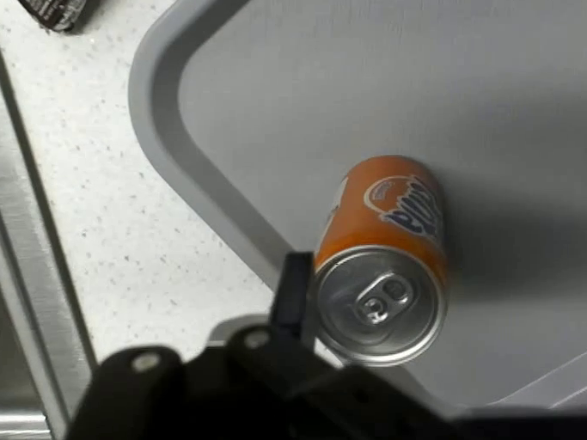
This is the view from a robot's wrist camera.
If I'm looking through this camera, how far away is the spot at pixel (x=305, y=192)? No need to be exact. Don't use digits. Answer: Three hundred thirty-eight millimetres
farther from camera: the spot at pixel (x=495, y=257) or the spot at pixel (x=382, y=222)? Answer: The spot at pixel (x=495, y=257)
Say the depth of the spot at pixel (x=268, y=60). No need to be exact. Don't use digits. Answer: Three hundred thirteen millimetres
